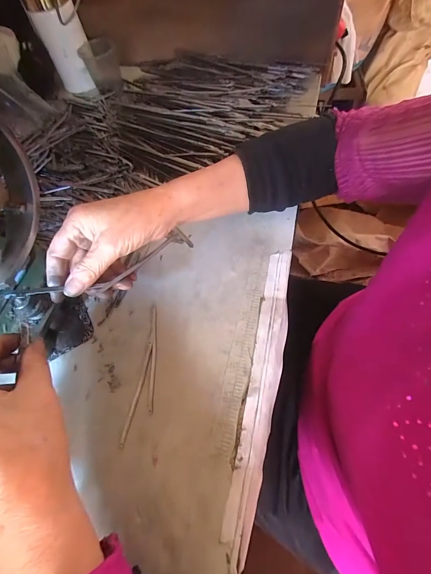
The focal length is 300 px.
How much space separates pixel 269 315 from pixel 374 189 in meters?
0.166

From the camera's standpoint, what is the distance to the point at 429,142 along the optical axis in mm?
221

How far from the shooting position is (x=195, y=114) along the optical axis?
39.1cm

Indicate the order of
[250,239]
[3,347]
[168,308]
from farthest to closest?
1. [250,239]
2. [168,308]
3. [3,347]

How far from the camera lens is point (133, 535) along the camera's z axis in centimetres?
22.8

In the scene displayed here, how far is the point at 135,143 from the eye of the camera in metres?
0.394

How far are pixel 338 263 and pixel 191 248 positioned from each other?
411 millimetres

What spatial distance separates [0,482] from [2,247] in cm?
16.6

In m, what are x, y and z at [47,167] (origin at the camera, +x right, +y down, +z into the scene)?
(-0.229, -0.164, 0.387)

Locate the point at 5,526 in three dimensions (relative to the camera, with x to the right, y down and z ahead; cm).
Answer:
(-10.5, 11.8, 15.3)

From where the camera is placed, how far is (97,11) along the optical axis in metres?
0.480

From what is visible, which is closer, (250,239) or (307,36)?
(250,239)

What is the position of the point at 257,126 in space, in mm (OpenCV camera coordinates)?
(58, -222, 396)

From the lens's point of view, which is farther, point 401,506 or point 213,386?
point 213,386

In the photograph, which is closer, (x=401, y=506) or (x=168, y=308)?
(x=401, y=506)

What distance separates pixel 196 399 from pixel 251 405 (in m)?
0.048

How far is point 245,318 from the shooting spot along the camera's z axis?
29.6cm

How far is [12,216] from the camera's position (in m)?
0.233

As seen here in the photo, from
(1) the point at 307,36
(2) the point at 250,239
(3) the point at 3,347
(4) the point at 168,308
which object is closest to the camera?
(3) the point at 3,347

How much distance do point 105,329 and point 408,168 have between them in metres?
0.311

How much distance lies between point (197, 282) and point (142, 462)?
166 mm

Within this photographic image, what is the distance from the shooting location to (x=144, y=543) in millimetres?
226

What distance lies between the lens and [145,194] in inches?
9.93
